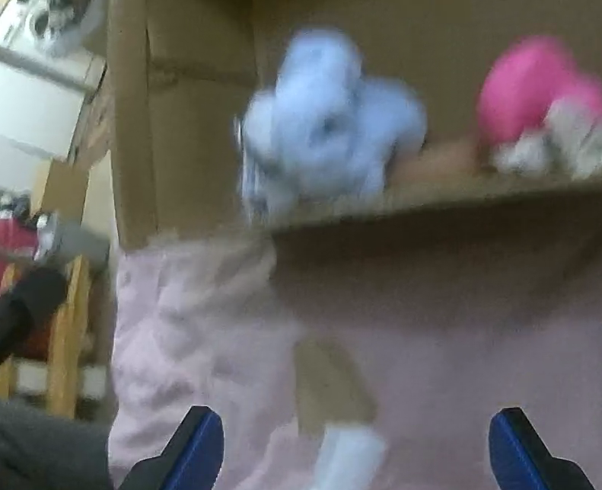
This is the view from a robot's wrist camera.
Which has more distance from the camera: point x=160, y=103 or point x=65, y=322? Use a full sentence. Answer: Between point x=160, y=103 and point x=65, y=322, the one that lies farther from the camera is point x=65, y=322.
Depth of point x=40, y=56 from the viewer? Use a full sentence. Answer: From the viewpoint of this photo, point x=40, y=56 is 91.5 inches away.
What is the distance between the camera and point x=559, y=453? Use a full sentence. Answer: The range from the camera to point x=559, y=453 is 5.3 inches.
From the viewpoint of this shot, is point x=218, y=33 under 5.1 inches away? Answer: no
Depth estimate for point x=550, y=446, please. Use a full sentence. Answer: Measured from the camera, point x=550, y=446 is 5.4 inches away.
